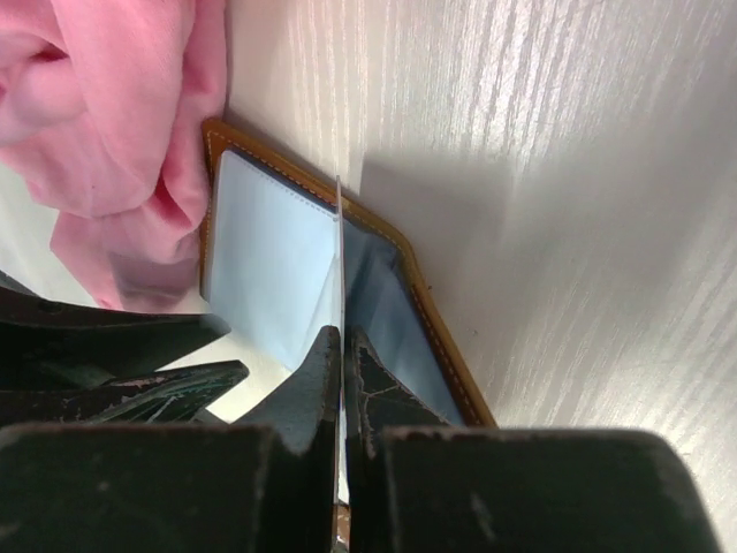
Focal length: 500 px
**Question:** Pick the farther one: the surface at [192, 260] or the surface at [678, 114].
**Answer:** the surface at [192, 260]

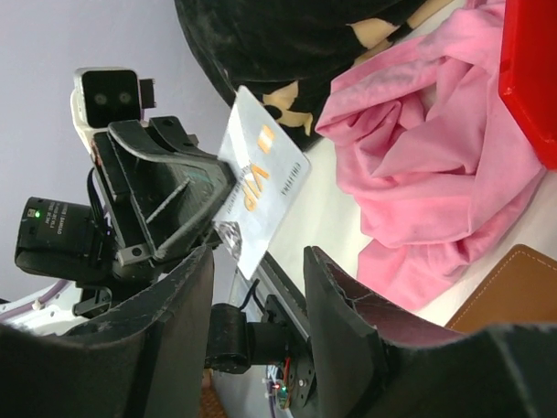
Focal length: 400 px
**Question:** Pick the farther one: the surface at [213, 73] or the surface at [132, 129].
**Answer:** the surface at [213, 73]

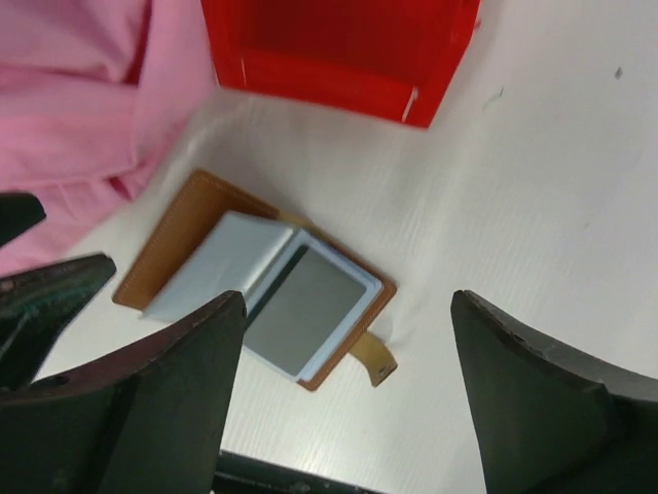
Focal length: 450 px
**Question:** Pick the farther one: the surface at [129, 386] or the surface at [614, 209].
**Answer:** the surface at [614, 209]

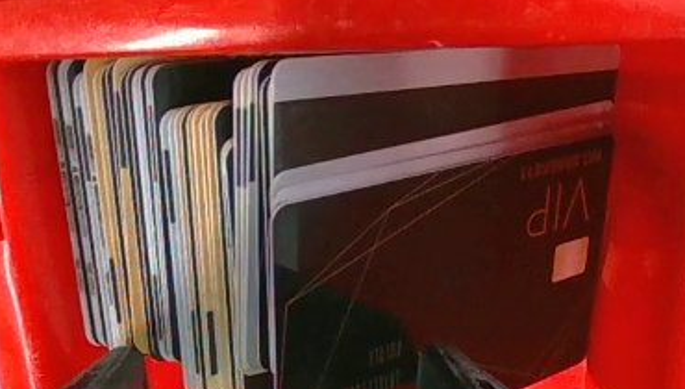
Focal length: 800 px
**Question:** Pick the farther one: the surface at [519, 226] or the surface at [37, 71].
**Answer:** the surface at [519, 226]

